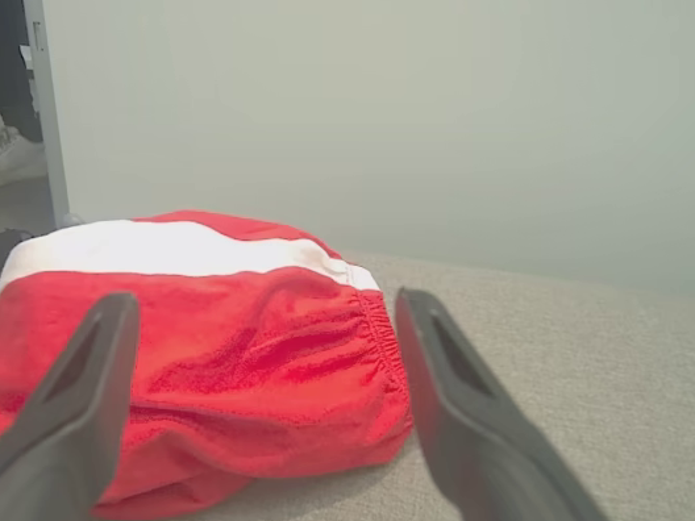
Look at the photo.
Can you tell how far point (296, 300) is from the camera in inches? Roughly is fine. -> 12 inches
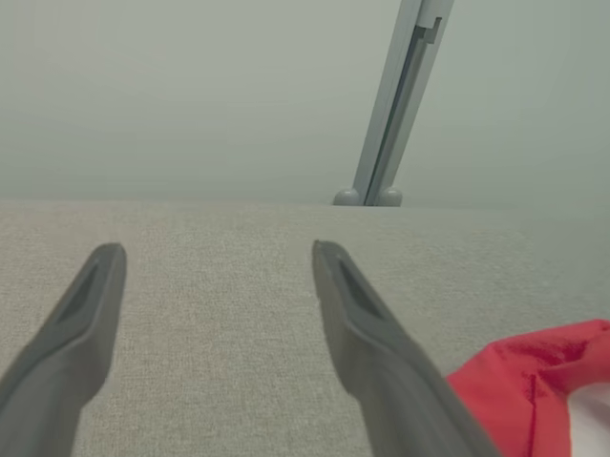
Can you tell how far point (23, 421) is from the camera in inches? Roughly is fine. -> 2 inches
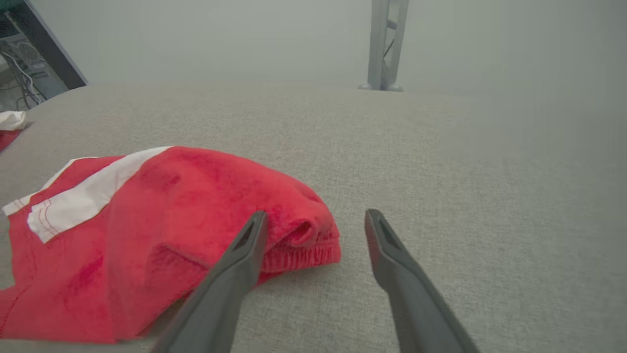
Can you tell how far point (578, 166) is from the camera in inches? Roughly is fine. -> 9 inches
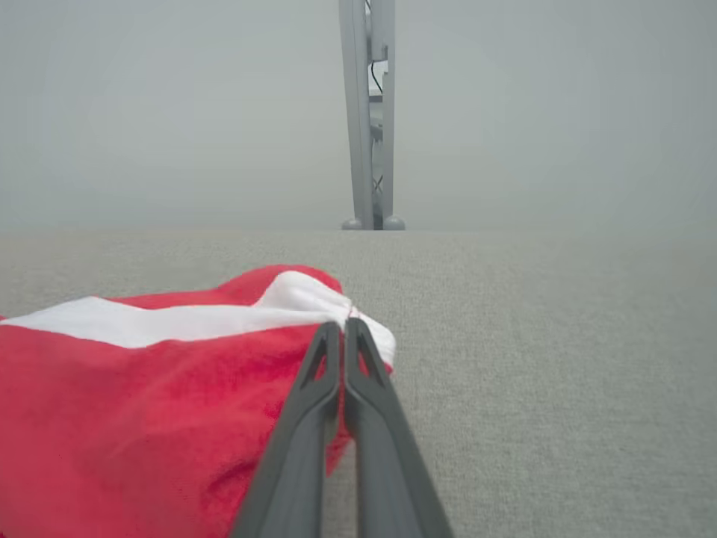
Can you tell how far point (120, 93) is from the camera in inches? Roughly is fine. -> 24 inches
